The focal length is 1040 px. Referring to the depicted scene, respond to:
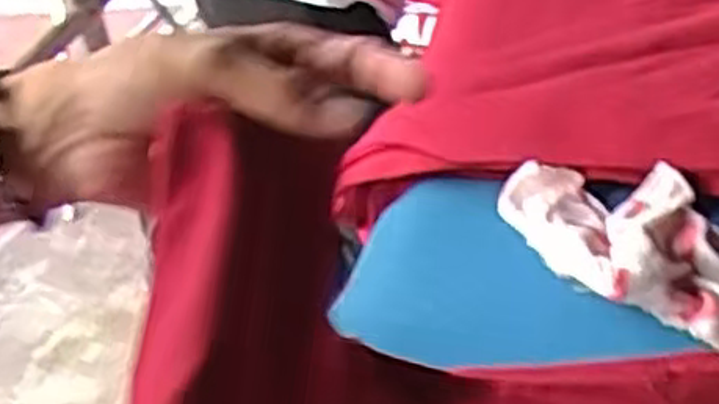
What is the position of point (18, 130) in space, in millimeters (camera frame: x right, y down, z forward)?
(-128, -27, 389)

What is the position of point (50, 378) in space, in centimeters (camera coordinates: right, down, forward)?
(-56.0, 31.9, 189.3)

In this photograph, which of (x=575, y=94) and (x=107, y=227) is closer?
(x=575, y=94)

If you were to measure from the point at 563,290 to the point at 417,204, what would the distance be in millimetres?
151

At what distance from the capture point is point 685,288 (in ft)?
2.31

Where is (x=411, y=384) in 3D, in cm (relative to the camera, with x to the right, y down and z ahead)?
(2.4, 8.4, 48.6)

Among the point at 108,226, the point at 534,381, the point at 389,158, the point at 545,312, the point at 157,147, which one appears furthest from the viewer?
the point at 108,226

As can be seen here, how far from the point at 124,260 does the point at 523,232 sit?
4.858ft

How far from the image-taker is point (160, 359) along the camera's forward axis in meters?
0.34

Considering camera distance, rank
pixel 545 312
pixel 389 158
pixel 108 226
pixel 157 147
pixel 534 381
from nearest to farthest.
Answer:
pixel 157 147, pixel 534 381, pixel 545 312, pixel 389 158, pixel 108 226

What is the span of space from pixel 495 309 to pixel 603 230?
93 millimetres

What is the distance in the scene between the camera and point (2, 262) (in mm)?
2141

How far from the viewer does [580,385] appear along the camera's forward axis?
48.0cm

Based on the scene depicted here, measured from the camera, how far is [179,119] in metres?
0.36

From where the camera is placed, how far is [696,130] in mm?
778

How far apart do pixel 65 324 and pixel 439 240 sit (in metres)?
1.39

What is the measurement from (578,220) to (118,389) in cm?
129.9

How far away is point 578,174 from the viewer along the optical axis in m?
0.80

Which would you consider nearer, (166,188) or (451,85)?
(166,188)

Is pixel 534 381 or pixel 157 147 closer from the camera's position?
pixel 157 147

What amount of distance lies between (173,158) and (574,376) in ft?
0.75

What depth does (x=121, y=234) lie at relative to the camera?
2.18m

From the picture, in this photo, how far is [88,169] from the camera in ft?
1.27
